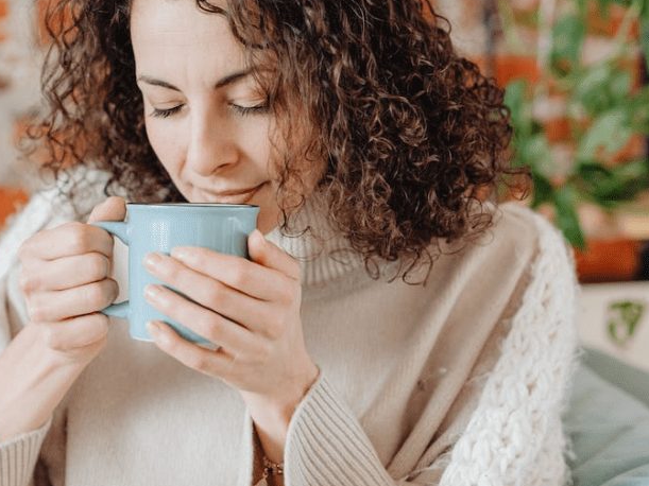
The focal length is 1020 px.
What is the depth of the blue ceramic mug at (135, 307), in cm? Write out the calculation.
Edges: (96, 226), (256, 226)
Actual size ≈ 11.9 cm
Size in the image = 256 - 96 = 160 px
Distance = focal length * actual size / size in the image = 1020 * 11.9 / 160 = 75.9 cm
